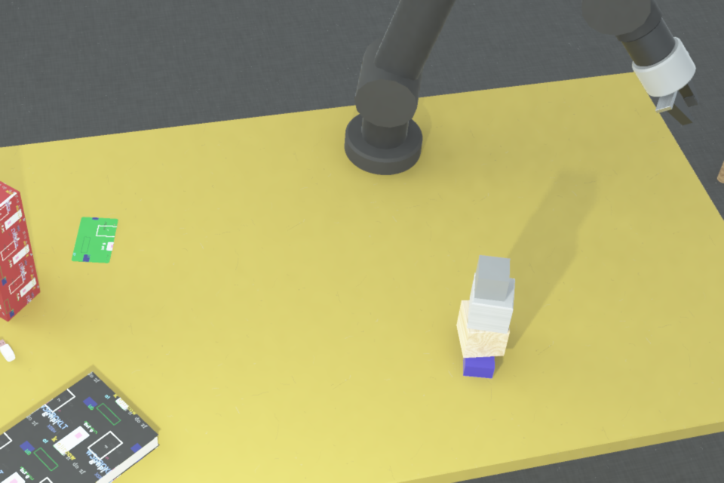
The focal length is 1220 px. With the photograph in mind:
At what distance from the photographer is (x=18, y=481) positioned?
4.793ft

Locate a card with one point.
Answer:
(95,240)

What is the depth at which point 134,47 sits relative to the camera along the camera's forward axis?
3.319 meters

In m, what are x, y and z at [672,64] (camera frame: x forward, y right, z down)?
(1.703, 0.434, -0.247)

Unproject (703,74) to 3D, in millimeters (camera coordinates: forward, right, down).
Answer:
(3402, 953, -467)

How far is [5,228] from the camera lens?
60.84 inches

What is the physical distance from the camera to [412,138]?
1.891 metres

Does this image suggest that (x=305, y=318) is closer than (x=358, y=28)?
Yes

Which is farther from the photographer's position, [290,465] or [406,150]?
[406,150]

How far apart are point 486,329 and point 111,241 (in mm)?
562

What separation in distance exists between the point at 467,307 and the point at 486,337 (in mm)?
48

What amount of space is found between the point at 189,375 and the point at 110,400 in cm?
11.4

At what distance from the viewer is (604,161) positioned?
193.5cm

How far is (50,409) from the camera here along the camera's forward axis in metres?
1.531

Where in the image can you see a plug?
(7, 351)

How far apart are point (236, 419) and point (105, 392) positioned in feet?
0.559

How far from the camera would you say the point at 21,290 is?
1641mm

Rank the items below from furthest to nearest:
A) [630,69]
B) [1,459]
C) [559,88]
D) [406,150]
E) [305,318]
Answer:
[630,69] → [559,88] → [406,150] → [305,318] → [1,459]

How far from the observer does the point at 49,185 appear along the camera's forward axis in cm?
182.2
